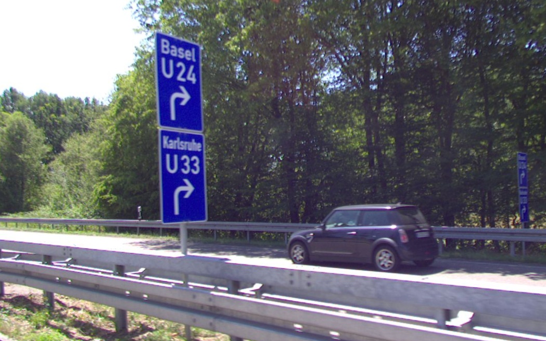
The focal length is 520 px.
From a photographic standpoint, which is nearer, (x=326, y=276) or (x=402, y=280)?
(x=402, y=280)

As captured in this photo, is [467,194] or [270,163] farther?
[270,163]

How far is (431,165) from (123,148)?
2012 centimetres

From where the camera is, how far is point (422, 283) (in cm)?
912

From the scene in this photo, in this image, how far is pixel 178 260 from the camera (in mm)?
14861

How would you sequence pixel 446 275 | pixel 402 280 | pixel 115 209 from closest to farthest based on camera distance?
pixel 402 280 → pixel 446 275 → pixel 115 209

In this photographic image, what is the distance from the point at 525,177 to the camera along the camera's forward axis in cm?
1323

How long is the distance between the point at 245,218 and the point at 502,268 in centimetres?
1920

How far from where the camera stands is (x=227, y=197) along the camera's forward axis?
27.0m

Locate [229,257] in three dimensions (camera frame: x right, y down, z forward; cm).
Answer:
(-123, 248, 1523)

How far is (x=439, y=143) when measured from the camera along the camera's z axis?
19171 mm

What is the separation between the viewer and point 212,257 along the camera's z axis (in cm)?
1525

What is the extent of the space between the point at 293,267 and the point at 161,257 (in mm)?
4992

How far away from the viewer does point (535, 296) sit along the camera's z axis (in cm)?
759

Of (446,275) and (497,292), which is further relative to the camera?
(446,275)

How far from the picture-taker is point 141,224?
30.2m

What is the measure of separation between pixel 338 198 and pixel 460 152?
5139 millimetres

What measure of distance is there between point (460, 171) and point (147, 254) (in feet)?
35.7

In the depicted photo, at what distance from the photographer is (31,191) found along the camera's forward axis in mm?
55297

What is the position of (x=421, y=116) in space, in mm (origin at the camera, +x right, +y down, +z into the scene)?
(6024, -2105, 20665)

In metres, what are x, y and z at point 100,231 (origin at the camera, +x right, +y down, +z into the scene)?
(-10.16, 3.57, 31.63)

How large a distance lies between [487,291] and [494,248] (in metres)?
0.98

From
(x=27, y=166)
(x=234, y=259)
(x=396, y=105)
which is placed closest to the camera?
(x=234, y=259)
